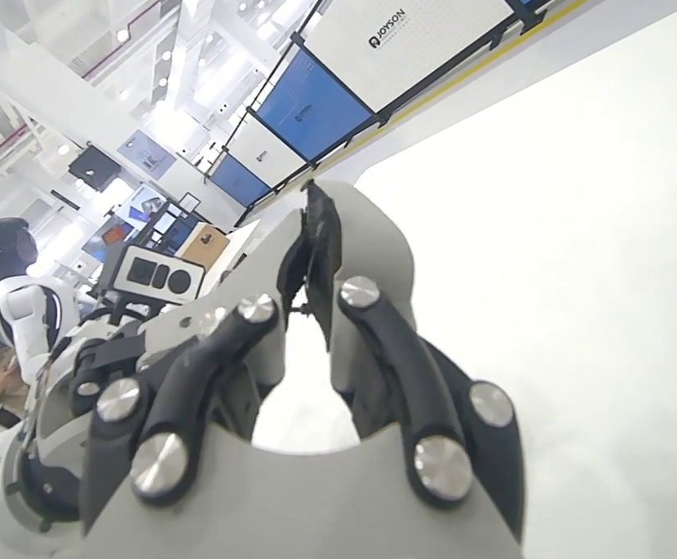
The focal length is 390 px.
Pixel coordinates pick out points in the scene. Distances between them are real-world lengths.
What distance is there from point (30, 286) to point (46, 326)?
0.586 ft

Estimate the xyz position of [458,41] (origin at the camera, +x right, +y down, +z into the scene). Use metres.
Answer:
(0.822, -1.613, 2.292)

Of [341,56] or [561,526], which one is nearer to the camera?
[561,526]

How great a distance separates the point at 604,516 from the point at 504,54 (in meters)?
2.500

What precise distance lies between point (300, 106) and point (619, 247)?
3646 mm

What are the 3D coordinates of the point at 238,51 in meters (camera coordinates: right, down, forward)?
(-1.960, -4.588, 6.550)

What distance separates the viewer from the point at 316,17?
2.515 meters

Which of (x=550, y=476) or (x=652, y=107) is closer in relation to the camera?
(x=550, y=476)

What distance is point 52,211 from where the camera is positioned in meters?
5.882

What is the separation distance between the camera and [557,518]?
205 millimetres

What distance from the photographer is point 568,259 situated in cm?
27.1

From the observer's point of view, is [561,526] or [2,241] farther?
[2,241]

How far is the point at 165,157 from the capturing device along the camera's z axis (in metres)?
4.806

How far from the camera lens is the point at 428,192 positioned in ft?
1.585

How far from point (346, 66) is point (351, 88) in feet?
0.737

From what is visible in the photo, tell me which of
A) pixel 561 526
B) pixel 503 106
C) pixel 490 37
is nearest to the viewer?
pixel 561 526

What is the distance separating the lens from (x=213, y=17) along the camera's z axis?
244.34 inches

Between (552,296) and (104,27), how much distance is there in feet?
26.423

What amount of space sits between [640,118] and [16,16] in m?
7.217

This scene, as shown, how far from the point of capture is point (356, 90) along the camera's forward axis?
2993 millimetres

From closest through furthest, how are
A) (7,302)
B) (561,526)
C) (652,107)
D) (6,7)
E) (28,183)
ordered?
(561,526) < (652,107) < (7,302) < (6,7) < (28,183)

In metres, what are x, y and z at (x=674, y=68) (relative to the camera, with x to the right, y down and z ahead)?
(0.268, -0.171, 0.287)

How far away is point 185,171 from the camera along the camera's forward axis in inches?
194.62
